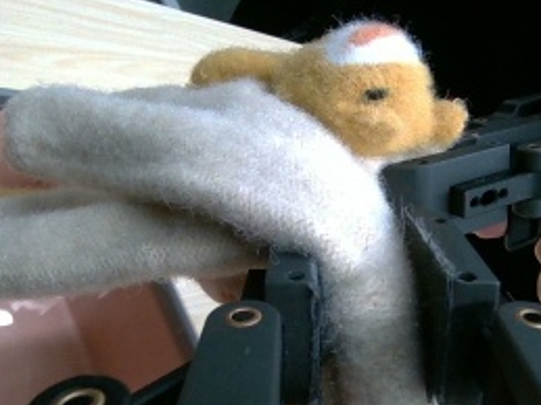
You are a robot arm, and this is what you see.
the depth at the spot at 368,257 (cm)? 8.5 cm
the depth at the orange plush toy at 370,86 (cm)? 11.3 cm
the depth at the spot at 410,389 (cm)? 7.9 cm
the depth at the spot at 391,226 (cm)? 9.3 cm
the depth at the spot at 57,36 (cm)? 39.7 cm
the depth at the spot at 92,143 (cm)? 8.6 cm
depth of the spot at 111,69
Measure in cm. 41.3 cm
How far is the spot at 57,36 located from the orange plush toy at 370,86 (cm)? 36.2 cm
